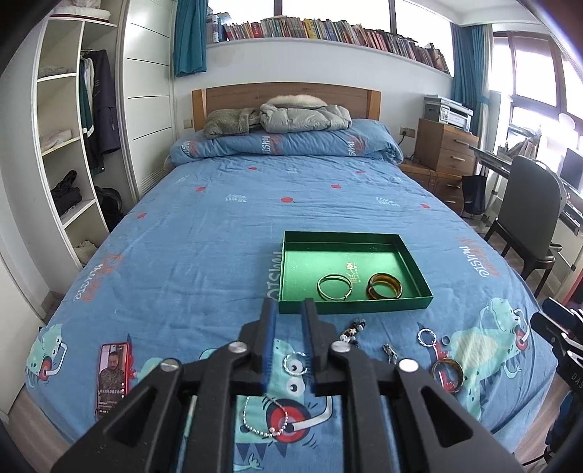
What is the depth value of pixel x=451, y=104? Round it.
approx. 124 cm
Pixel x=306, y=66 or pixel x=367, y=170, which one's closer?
pixel x=367, y=170
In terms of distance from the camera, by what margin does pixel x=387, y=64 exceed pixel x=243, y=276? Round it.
approx. 86 cm
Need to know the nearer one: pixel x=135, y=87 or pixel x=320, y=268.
pixel x=320, y=268
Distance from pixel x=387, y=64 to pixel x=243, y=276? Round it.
approx. 208 cm
